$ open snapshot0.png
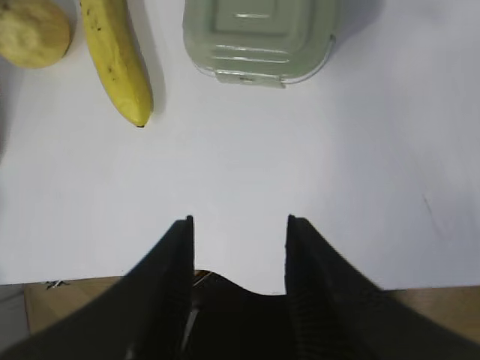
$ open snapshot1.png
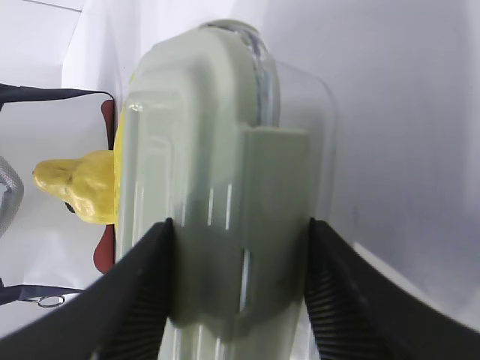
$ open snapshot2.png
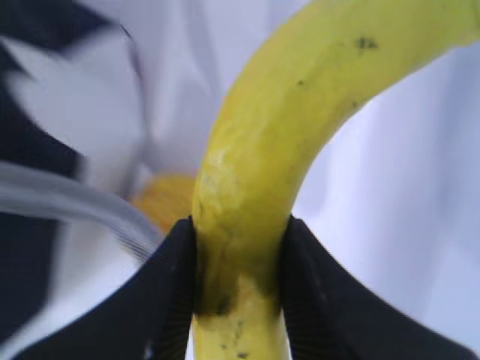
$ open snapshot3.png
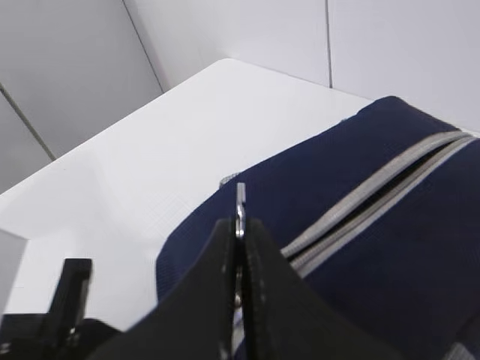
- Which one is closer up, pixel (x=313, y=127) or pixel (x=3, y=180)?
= pixel (x=313, y=127)
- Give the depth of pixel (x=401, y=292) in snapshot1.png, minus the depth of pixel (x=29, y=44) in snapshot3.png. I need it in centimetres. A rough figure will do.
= -85
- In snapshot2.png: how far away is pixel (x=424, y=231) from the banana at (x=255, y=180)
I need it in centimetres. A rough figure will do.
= 18
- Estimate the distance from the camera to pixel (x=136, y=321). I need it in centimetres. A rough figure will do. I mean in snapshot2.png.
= 7
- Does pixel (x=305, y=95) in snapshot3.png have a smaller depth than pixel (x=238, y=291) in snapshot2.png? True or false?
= False
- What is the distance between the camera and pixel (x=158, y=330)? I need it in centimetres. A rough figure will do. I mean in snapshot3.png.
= 6
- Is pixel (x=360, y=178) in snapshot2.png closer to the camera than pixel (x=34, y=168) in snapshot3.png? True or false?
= True
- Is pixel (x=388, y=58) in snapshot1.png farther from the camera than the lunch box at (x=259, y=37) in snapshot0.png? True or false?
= False
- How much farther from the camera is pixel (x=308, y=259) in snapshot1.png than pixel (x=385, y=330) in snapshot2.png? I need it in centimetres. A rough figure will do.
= 5
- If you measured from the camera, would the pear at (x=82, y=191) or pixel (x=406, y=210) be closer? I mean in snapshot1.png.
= pixel (x=406, y=210)
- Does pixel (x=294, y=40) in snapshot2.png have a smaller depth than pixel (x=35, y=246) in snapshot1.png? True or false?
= True
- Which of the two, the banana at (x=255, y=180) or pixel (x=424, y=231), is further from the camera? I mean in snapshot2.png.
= pixel (x=424, y=231)
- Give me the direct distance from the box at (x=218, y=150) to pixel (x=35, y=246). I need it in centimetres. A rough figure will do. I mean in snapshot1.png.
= 36
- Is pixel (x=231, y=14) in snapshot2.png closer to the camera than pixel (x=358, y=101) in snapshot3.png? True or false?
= True
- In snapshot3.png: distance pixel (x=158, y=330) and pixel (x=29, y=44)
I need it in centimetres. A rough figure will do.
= 106
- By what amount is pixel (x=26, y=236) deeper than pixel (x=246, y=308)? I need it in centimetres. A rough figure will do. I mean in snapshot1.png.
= 27
